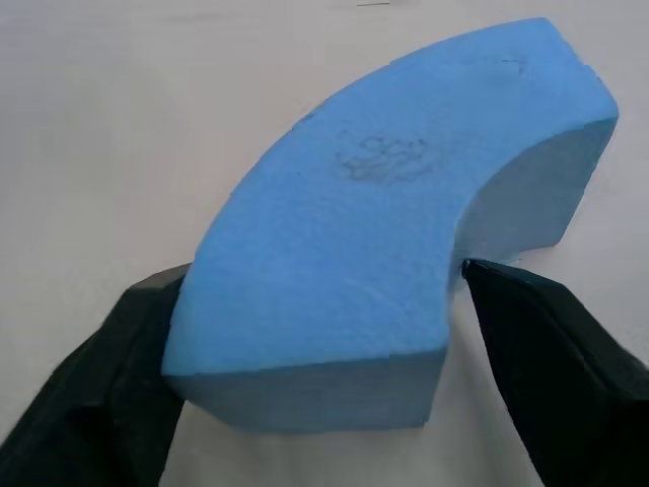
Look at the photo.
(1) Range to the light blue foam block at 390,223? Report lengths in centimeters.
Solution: 7.7
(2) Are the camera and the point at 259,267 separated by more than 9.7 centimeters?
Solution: No.
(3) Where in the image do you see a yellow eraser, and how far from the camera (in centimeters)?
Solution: Not in the image.
